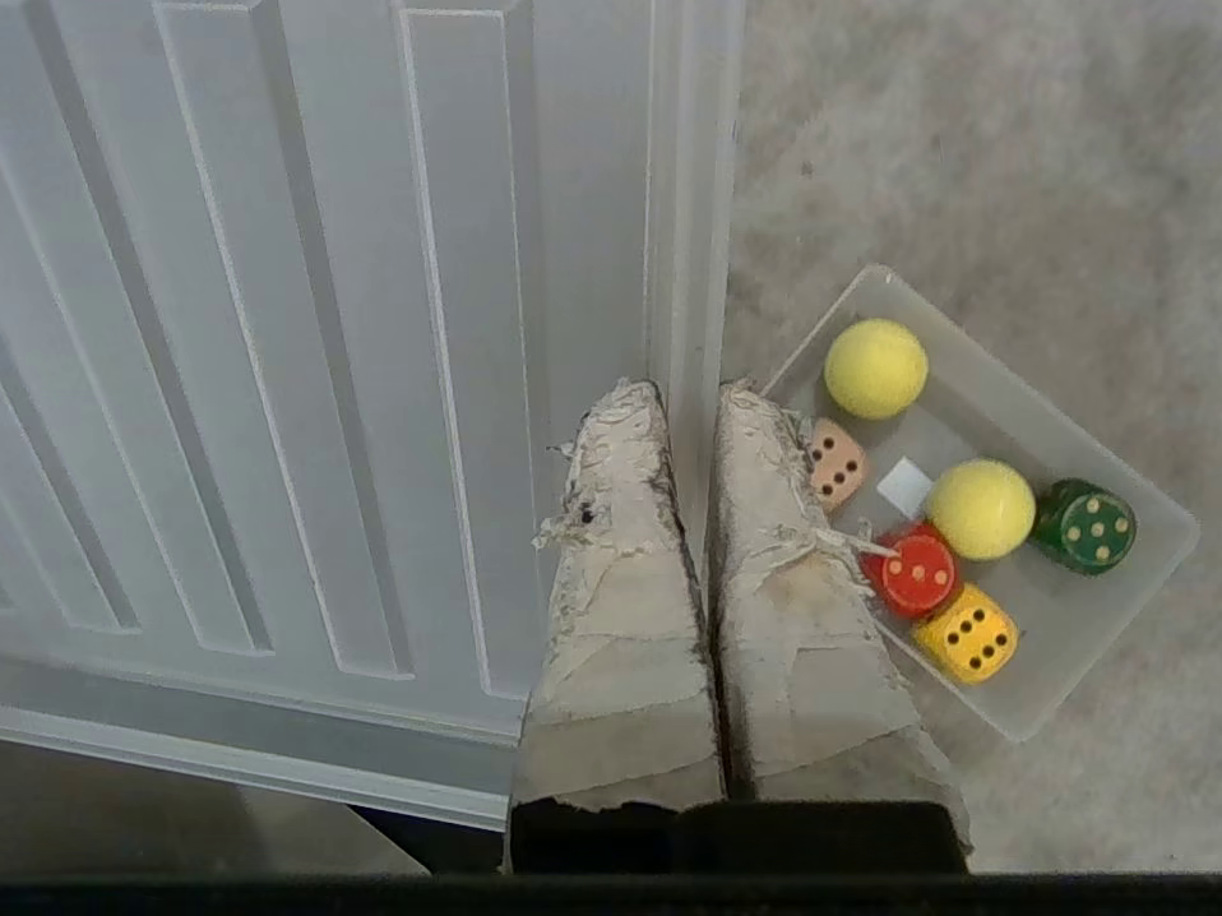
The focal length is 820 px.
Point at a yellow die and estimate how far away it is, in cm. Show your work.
Position in the image: (967, 633)
Edges: (938, 667), (998, 606)
Span in the image = sqrt((998 - 938)^2 + (667 - 606)^2) = 86 px
True span ≈ 5.4 cm
Distance from the camera = focal length * true span / span in the image = 820 * 5.4 / 86 = 51.5 cm
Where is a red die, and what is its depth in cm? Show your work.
Position in the image: (910, 569)
Edges: (888, 536), (939, 608)
Span in the image = sqrt((939 - 888)^2 + (608 - 536)^2) = 88 px
True span ≈ 5.4 cm
Distance from the camera = focal length * true span / span in the image = 820 * 5.4 / 88 = 50.3 cm
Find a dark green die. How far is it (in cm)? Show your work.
Position in the image: (1084, 526)
Edges: (1063, 567), (1102, 488)
Span in the image = sqrt((1102 - 1063)^2 + (567 - 488)^2) = 88 px
True span ≈ 5.5 cm
Distance from the camera = focal length * true span / span in the image = 820 * 5.5 / 88 = 51.2 cm
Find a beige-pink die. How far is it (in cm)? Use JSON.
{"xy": [836, 463], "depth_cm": 51.8}
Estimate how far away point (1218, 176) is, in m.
0.56
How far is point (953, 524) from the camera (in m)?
0.52
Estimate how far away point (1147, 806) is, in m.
0.56
